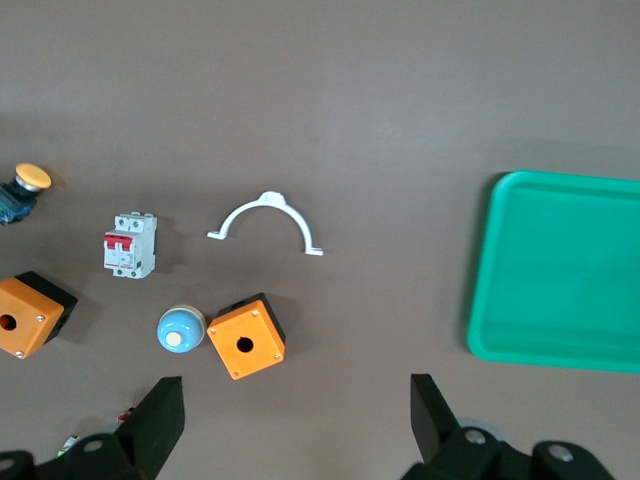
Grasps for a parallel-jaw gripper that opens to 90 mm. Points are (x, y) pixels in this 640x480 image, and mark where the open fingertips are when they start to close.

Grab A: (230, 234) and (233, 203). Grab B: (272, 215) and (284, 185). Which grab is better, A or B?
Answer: B

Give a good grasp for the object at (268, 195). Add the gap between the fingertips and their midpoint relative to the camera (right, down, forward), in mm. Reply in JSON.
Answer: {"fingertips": [[271, 213], [276, 183]], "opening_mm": 39, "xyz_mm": [-64, -57, 513]}

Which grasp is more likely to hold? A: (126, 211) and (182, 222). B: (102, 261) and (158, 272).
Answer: B

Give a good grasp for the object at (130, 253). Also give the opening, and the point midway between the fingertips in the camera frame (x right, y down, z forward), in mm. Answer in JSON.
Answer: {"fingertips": [[98, 245], [162, 254]], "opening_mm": 83, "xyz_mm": [-244, 11, 489]}

